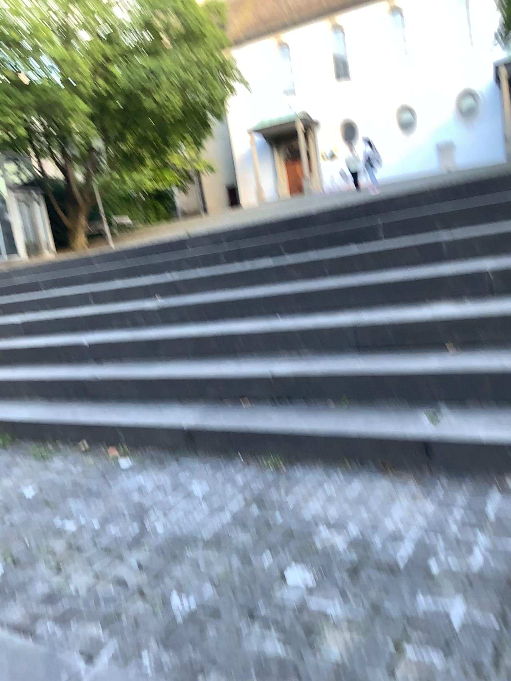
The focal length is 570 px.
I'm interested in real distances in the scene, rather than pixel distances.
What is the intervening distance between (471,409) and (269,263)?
7.16ft

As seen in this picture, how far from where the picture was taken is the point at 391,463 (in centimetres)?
221

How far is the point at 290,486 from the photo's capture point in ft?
7.40

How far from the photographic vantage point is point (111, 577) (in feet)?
5.93

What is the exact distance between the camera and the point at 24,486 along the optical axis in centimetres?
275

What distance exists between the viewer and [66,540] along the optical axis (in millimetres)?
2127

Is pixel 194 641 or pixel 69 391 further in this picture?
pixel 69 391

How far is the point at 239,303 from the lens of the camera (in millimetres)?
3775

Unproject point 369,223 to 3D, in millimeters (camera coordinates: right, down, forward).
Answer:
(816, -773, 3998)

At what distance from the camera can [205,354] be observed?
11.2 feet

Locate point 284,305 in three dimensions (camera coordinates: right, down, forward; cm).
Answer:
(19, -17, 349)

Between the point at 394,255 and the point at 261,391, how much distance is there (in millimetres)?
1302

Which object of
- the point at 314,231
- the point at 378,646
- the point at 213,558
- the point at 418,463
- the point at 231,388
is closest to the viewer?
the point at 378,646

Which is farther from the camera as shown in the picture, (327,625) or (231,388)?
(231,388)

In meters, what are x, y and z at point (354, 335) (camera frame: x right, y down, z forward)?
(0.51, 0.01, 2.92)

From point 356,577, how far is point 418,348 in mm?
1278

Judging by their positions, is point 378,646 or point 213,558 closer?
point 378,646

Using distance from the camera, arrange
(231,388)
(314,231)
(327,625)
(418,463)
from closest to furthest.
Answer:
1. (327,625)
2. (418,463)
3. (231,388)
4. (314,231)

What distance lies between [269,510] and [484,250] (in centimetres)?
198

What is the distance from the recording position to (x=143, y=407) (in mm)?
3205

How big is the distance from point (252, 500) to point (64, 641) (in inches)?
33.9

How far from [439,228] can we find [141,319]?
7.13 ft

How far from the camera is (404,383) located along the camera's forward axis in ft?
8.08
